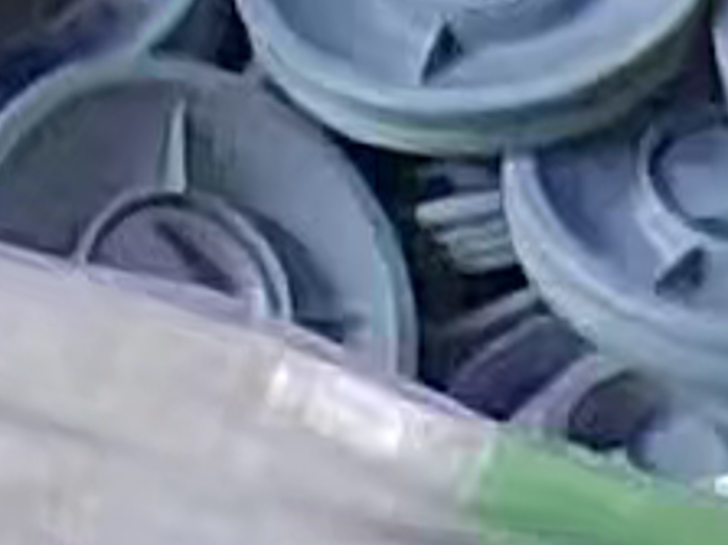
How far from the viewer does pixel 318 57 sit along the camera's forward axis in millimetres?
729

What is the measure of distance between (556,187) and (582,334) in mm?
42

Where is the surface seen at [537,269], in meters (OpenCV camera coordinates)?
(0.049, -0.001, 0.730)

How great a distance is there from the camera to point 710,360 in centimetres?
69.4

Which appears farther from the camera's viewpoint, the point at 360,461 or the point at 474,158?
the point at 474,158

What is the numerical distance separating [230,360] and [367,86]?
19.9 cm

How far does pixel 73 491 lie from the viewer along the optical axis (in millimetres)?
514

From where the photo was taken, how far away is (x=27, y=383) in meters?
0.530

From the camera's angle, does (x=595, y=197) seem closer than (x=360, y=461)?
No

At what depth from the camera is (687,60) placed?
0.727 meters

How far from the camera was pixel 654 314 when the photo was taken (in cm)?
69.4

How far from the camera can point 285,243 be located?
2.394ft

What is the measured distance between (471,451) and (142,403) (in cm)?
7.3

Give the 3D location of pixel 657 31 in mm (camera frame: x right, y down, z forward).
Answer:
(83, -68, 724)

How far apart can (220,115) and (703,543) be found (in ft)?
0.707

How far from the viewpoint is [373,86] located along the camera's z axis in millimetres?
724

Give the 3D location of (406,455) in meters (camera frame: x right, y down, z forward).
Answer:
(0.009, 0.039, 0.546)

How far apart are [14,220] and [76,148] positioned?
0.035 metres

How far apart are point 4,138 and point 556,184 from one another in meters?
0.156

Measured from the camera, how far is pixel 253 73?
73.7 centimetres
